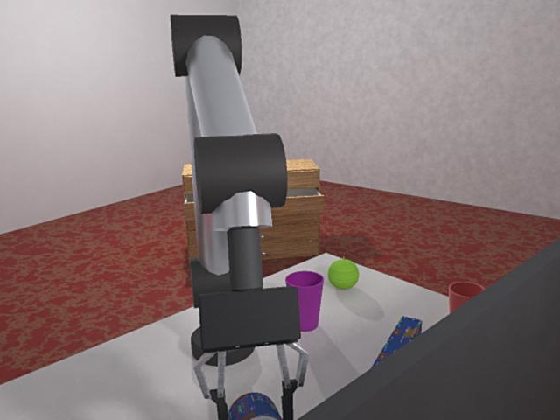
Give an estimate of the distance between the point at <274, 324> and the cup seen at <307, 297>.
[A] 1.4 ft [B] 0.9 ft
[A] 1.4 ft
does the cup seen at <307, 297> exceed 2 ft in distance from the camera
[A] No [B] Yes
[B] Yes
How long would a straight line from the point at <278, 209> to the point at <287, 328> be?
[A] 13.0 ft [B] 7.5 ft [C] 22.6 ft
[B] 7.5 ft
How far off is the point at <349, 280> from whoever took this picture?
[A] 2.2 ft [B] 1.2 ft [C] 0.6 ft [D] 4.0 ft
[D] 4.0 ft
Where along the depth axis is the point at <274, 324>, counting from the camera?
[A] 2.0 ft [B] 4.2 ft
[A] 2.0 ft
